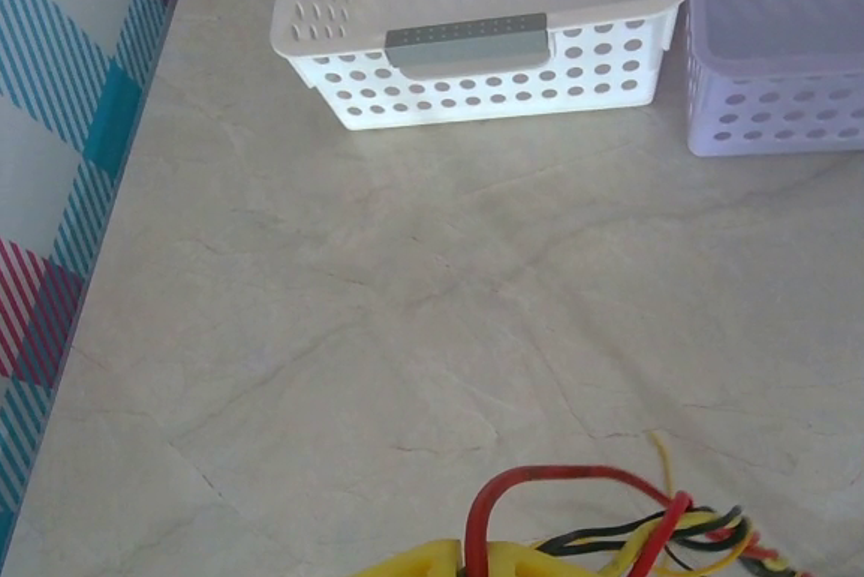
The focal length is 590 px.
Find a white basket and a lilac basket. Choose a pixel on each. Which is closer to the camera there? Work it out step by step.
White basket: at (605, 41), depth ≈ 28.8 cm
Lilac basket: at (798, 71), depth ≈ 24.1 cm
Comparison: 24.1 < 28.8
Answer: lilac basket
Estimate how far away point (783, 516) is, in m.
0.270
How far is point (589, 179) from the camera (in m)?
0.337
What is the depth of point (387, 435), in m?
0.318
